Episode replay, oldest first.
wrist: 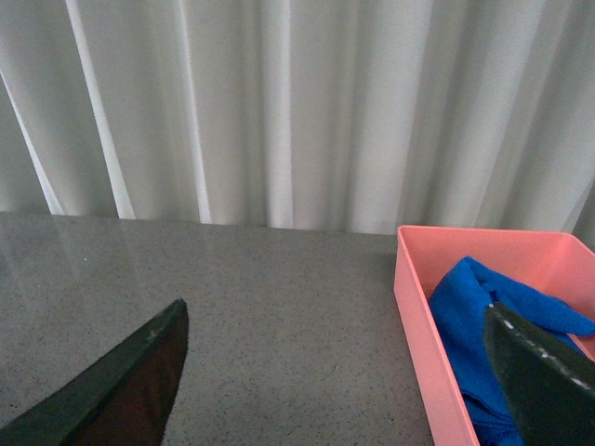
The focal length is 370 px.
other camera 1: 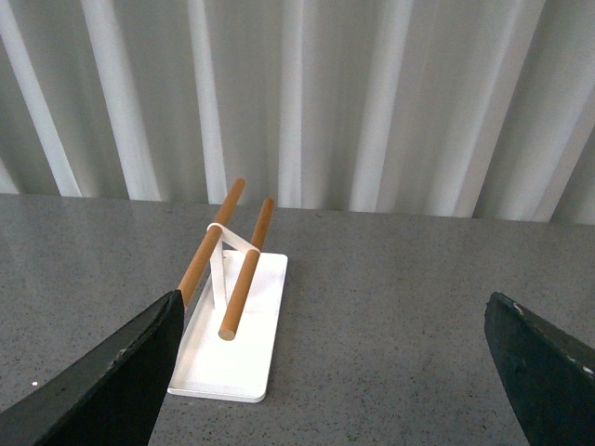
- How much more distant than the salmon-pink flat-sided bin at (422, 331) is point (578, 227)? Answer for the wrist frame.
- 10.6 in
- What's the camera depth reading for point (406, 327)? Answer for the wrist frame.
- 18.2 in
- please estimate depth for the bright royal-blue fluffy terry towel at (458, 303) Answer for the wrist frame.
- 16.5 in
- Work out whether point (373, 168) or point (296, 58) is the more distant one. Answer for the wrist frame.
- point (373, 168)
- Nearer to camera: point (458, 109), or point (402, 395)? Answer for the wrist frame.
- point (402, 395)
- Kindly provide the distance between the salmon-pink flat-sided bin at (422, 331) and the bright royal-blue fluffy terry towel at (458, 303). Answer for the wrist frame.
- 2.6 in
